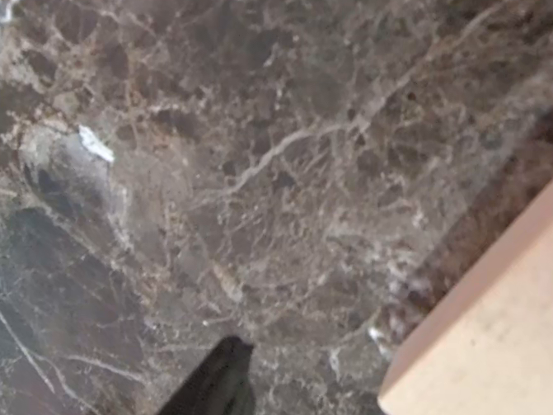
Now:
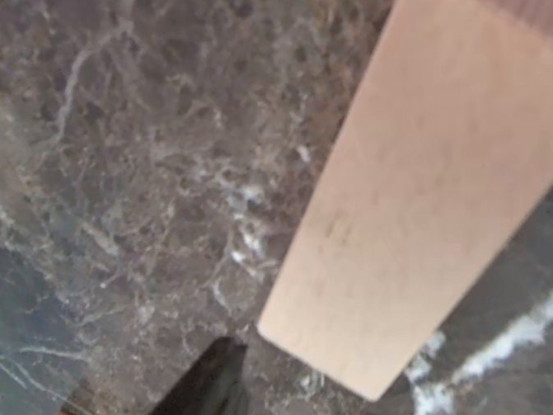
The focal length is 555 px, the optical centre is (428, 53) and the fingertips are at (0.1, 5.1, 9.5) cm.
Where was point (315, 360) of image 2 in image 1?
out of view
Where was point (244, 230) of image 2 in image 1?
[393, 313]
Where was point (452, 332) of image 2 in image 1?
out of view
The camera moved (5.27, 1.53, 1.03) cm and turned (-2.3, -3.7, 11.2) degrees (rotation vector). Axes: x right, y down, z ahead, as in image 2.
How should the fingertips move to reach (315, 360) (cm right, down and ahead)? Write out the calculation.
Match in image 1: out of view, so can't triangulate
Depth ≈ 11.2 cm
Right of the camera ≈ -2.3 cm
Down from the camera ≈ 5.8 cm
From the fingertips = (right, down, depth) − fingertips = (-2.3, 5.8, 11.2) − (0.1, 5.1, 9.5) = (-2.4, 0.7, 1.7) cm
Would closing now pinch that exact spot? maybe
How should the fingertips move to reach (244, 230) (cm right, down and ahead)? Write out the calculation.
Match in image 1: (393, 313)
Lens distortion: small
With the camera's turn undone = (393, 313) rotated by (2.3, 3.7, -11.2) degrees = (477, 285)
Disparity in x = 477 − 244 = 233 px
Pixels from centre = 477 − 428 = 49 px
Depth = (focal length × move right − pixels from centre × move ahead) ÷ disparity = (555 × 5.27 − 49 × 1.03) ÷ 233 = (2924.85 − 50.47) ÷ 233 = 2874.38 ÷ 233 = 12.3 cm
Right of the camera ≈ -4.1 cm
Down from the camera ≈ 3.7 cm
From the fingertips = (right, down, depth) − fingertips = (-4.1, 3.7, 12.3) − (0.1, 5.1, 9.5) = (-4.2, -1.4, 2.8) cm
Would closing now pinch that exact spot? no
